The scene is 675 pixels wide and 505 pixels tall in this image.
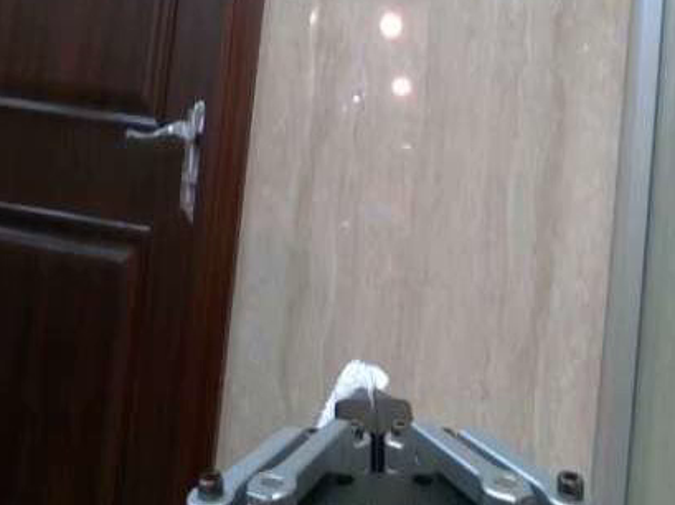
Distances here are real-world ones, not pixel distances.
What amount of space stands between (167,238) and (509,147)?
551mm

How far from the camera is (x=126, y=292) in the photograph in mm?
897

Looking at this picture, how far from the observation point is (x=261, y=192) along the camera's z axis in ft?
2.514

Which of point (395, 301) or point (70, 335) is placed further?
point (70, 335)

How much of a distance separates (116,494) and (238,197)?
44.4 cm

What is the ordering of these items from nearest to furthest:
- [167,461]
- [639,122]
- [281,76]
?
1. [639,122]
2. [281,76]
3. [167,461]

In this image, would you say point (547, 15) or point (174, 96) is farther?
point (174, 96)

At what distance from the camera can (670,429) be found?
62.8 centimetres

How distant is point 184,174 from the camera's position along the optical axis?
887 mm

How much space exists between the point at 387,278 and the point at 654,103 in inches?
14.85

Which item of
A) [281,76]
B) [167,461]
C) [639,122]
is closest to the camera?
[639,122]

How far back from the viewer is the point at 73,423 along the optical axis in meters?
0.903

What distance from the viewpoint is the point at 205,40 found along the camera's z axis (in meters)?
0.897

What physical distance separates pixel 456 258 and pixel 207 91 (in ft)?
1.521

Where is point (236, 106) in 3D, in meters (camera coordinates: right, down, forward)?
(-0.143, -0.157, 0.761)

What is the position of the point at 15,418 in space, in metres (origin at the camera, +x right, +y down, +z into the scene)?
(-0.551, 0.213, 0.918)

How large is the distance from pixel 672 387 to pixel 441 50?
0.433 m

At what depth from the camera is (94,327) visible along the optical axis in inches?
35.54

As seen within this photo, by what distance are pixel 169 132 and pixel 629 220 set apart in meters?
0.701

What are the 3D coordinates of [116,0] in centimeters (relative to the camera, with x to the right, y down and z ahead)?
(-38.5, -32.9, 92.3)

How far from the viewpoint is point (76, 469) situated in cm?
90.0

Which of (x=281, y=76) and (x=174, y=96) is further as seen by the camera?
(x=174, y=96)

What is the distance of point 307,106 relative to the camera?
2.507ft
